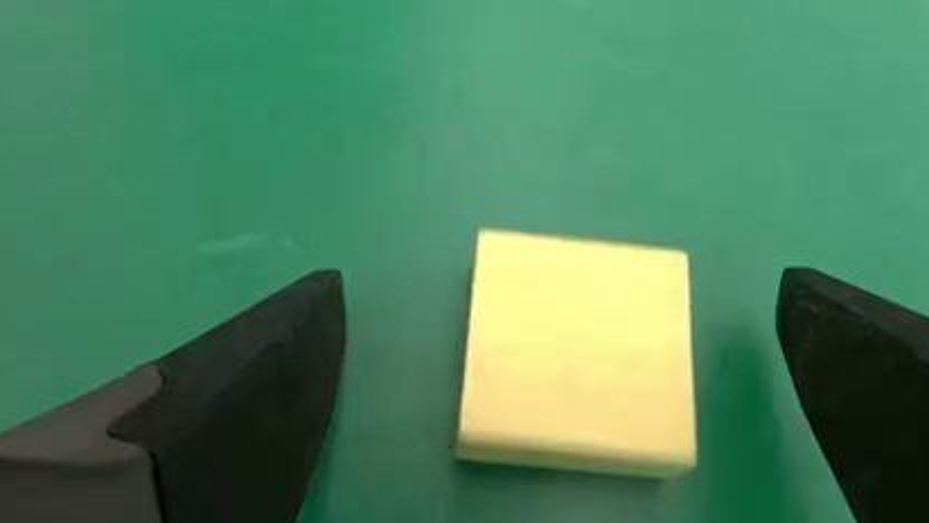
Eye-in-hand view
* **the yellow block z-depth:** 0.09 m
